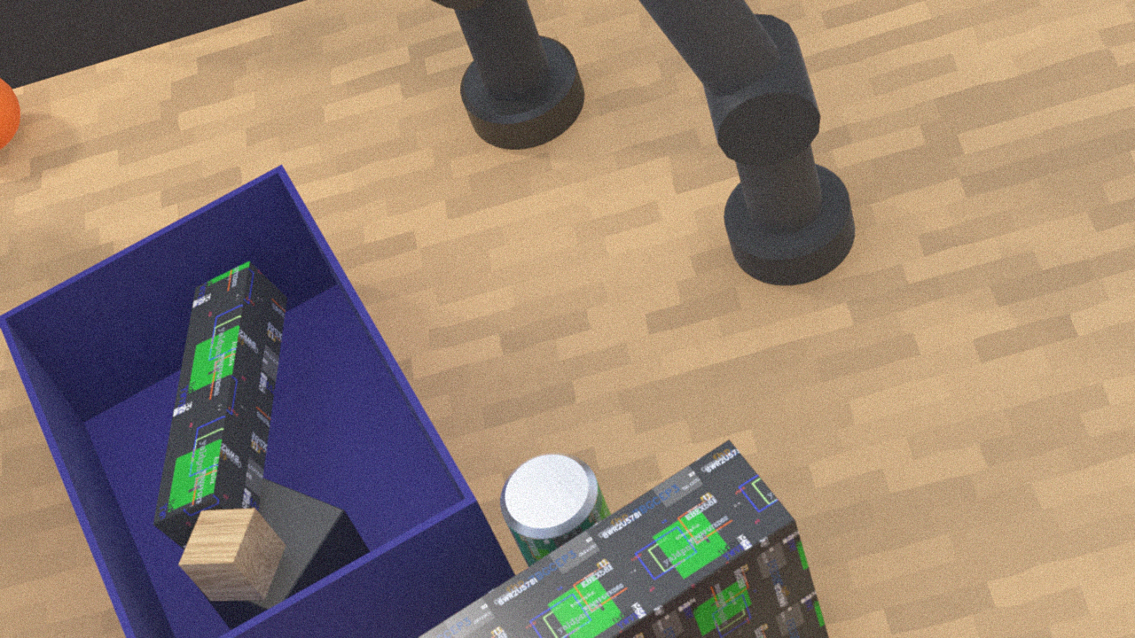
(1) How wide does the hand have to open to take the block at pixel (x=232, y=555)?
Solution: 5.0 cm
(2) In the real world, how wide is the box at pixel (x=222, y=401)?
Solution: 5.7 cm
